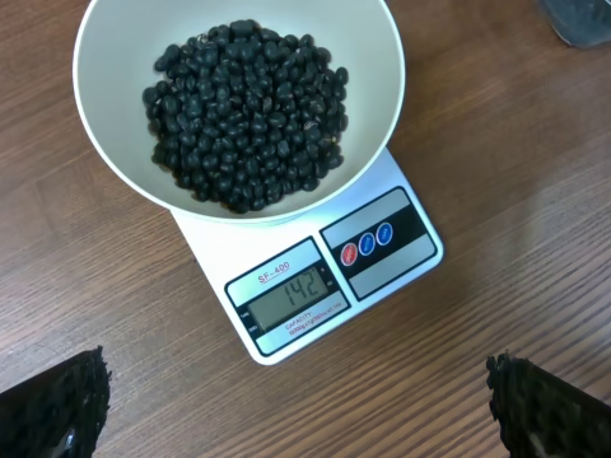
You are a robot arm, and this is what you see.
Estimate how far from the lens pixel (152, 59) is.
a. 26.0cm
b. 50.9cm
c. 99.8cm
a

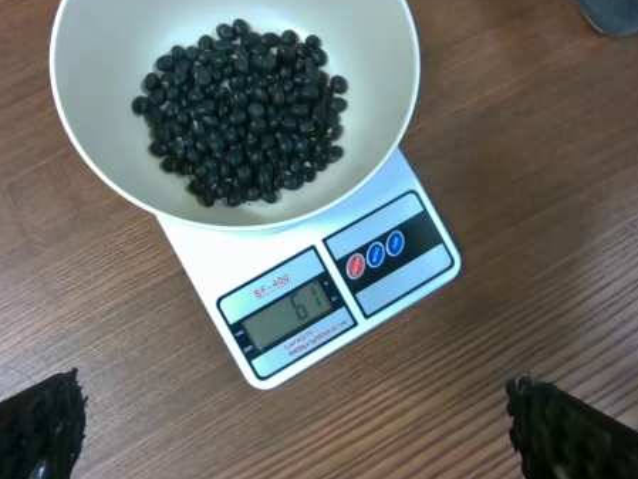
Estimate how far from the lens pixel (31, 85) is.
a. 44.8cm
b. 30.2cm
b

